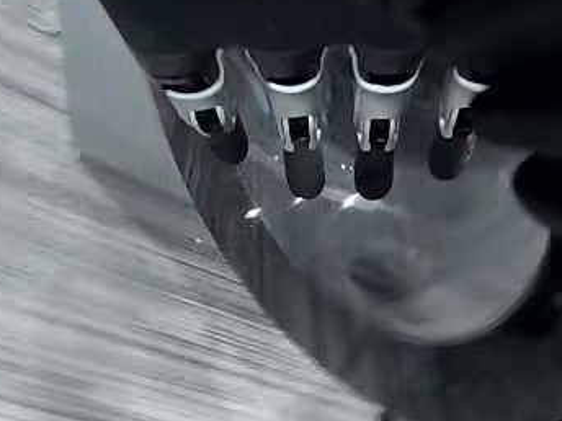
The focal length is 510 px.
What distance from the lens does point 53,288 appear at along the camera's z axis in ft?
2.214

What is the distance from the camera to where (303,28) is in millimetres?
86

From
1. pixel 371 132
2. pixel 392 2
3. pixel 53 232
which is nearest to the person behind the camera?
pixel 392 2

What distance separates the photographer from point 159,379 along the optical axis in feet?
2.209

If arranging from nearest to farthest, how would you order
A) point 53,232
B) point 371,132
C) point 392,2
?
point 392,2 < point 371,132 < point 53,232

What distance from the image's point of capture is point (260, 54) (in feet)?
0.414

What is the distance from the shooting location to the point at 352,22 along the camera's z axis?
0.083 m

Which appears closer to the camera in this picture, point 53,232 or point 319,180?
point 319,180

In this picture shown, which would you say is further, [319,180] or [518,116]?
[319,180]

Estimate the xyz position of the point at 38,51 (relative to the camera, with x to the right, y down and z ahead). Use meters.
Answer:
(-0.316, -0.207, 0.765)

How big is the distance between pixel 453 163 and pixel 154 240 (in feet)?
2.022

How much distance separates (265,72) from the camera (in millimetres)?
139

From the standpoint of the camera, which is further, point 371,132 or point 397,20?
point 371,132

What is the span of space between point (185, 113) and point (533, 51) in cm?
10.5

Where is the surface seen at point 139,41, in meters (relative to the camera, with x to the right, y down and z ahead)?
(-0.025, -0.030, 0.101)

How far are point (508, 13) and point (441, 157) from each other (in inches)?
3.88

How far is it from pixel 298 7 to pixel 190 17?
1.9cm

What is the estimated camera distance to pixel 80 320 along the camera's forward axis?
0.671 m

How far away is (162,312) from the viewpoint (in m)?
0.700

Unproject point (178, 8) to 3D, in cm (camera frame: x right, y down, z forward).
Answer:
(-1.6, -3.2, 8.9)

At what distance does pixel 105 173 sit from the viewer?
2.433ft

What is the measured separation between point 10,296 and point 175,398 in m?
0.232

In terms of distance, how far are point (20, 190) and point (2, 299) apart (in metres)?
0.140
